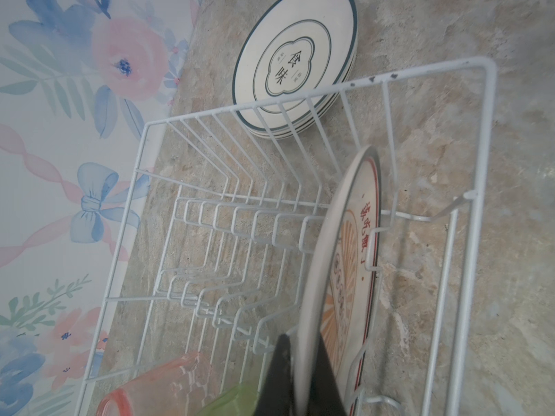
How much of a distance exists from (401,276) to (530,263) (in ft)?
0.289

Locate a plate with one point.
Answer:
[341,252]

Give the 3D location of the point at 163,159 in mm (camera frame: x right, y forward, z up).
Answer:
(-225, 489, 89)

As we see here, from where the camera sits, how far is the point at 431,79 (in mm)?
220

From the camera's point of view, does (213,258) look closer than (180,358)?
No

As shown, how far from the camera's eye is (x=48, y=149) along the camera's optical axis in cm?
41.8

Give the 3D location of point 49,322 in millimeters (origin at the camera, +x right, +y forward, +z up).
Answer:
(-410, 449, -195)

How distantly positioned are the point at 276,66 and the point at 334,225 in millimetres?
306

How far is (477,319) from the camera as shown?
0.168 m

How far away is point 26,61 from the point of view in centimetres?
38.7

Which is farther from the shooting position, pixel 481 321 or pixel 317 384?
pixel 481 321

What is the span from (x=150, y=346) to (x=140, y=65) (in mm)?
497

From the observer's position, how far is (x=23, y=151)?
39.8 cm

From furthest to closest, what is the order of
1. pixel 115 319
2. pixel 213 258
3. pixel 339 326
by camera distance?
1. pixel 115 319
2. pixel 213 258
3. pixel 339 326

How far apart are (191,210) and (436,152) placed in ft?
1.175

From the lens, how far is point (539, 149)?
0.541 feet

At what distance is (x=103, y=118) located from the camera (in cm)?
46.5

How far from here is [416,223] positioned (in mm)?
205
